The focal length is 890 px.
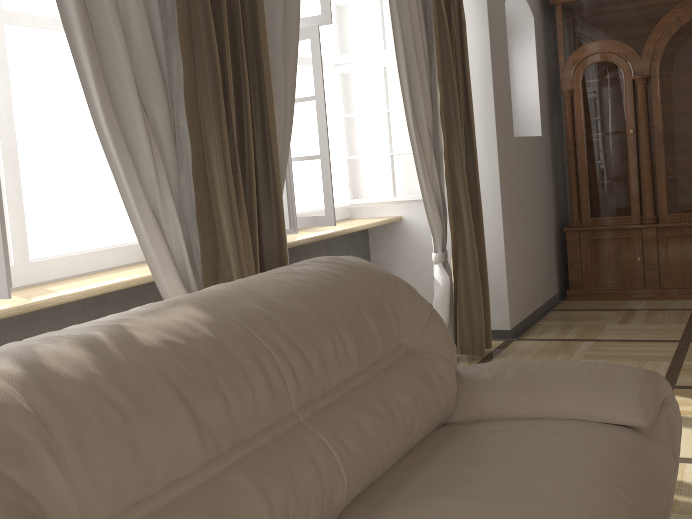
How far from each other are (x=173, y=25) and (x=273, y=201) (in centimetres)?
68

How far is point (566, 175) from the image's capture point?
7.20 metres

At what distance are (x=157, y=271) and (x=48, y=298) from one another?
0.46 metres

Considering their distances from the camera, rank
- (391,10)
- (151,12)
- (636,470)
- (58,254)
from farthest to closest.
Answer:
(391,10), (58,254), (151,12), (636,470)

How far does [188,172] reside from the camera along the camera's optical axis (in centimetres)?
286

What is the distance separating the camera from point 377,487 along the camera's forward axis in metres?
1.93

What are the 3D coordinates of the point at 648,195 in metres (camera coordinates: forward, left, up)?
(6.39, -2.17, 0.46)

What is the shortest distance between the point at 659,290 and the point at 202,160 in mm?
4586

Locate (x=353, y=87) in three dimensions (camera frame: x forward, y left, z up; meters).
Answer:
(5.73, -0.05, 1.12)

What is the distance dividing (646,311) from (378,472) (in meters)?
4.57

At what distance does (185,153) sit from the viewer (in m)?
2.85

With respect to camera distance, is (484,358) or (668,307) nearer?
(484,358)

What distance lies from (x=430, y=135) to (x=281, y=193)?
195 cm

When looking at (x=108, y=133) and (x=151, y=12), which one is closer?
(x=108, y=133)

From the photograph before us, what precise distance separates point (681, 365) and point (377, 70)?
2.55m

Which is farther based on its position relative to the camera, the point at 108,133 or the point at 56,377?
the point at 108,133

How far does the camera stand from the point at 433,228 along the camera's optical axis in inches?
193

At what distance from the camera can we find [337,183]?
5755 mm

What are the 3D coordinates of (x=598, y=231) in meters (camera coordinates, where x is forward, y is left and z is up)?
(6.56, -1.86, 0.21)

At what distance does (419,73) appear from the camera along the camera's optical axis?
462cm

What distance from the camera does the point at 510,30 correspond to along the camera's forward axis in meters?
6.46

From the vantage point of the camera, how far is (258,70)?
3027mm

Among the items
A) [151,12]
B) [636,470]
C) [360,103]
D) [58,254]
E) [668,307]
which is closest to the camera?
[636,470]
